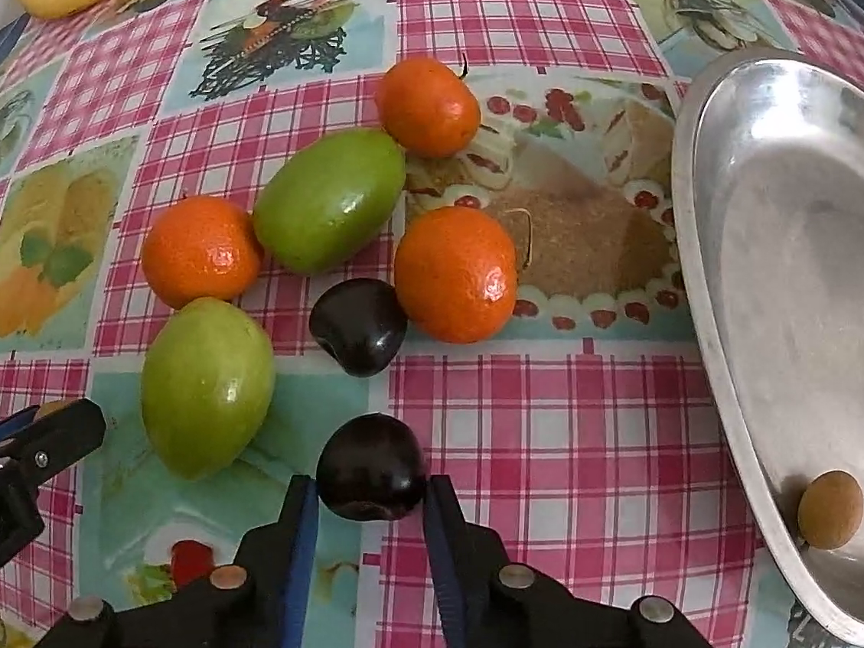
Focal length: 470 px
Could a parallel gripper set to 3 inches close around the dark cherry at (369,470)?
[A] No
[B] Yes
B
